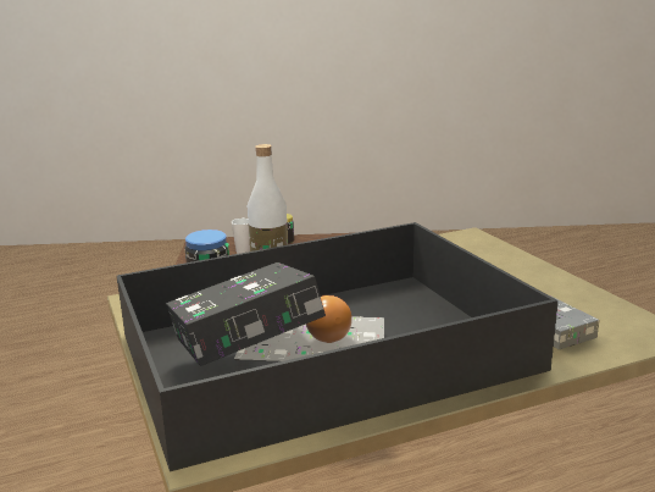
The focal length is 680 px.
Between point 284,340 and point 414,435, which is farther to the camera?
point 284,340

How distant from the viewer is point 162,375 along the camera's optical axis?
3.521 ft

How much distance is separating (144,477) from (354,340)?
1272 mm

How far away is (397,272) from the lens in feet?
4.60

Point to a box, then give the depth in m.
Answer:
[245,311], 0.979 m

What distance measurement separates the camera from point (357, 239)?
1336 mm

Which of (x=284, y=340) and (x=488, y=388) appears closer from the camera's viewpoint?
(x=488, y=388)

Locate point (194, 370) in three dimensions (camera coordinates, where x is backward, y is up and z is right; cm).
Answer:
(-108.7, -20.3, -21.6)

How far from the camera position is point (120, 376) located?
8.573ft

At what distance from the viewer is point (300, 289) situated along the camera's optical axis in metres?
1.01

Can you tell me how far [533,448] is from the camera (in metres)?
2.22

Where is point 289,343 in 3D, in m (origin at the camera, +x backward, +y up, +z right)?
(-1.101, -0.159, -0.062)

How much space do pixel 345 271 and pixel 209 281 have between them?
0.915 feet

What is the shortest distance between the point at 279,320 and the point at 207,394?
189 mm

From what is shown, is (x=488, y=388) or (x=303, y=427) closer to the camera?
(x=303, y=427)

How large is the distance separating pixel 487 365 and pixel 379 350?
7.47 inches

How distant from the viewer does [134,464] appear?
83.76 inches

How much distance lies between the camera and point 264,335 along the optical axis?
0.99 metres
